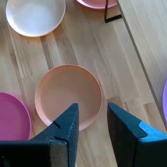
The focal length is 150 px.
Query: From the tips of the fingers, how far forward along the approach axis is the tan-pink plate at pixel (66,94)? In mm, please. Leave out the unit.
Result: 297
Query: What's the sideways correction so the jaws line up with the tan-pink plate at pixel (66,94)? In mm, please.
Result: 46 left
